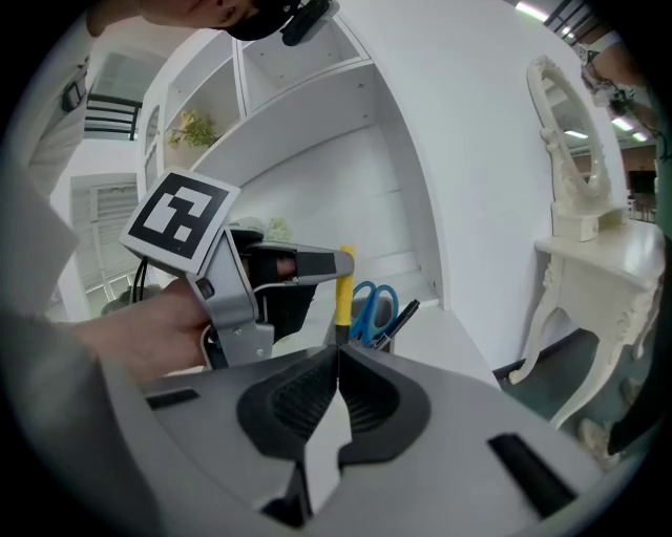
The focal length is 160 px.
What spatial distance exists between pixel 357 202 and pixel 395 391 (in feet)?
1.669

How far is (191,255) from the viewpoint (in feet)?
0.225

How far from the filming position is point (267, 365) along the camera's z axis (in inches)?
2.76

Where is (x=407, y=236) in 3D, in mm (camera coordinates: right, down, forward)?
(223, -104, 482)

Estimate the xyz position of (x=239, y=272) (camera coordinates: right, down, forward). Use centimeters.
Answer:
(-6.0, 0.2, 8.7)

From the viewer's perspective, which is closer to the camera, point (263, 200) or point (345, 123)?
point (345, 123)

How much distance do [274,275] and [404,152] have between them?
0.337m

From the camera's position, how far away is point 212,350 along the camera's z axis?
9.3cm

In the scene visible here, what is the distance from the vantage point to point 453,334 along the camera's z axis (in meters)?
0.218

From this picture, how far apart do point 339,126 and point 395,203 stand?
29.4cm

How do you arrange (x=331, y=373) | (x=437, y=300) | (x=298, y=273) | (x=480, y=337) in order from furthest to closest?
(x=480, y=337)
(x=437, y=300)
(x=298, y=273)
(x=331, y=373)

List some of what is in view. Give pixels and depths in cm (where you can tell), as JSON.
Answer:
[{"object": "mirror", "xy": [580, 150]}, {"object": "scissors", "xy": [370, 309], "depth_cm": 19.1}, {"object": "yellow pen", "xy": [343, 299], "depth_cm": 16.6}]

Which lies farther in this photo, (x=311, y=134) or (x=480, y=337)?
(x=480, y=337)

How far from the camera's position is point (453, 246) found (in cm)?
45.4

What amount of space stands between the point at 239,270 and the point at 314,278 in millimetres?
60

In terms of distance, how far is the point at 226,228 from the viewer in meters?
0.082

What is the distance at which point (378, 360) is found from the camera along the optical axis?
80mm

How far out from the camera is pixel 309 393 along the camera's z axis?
0.071 meters
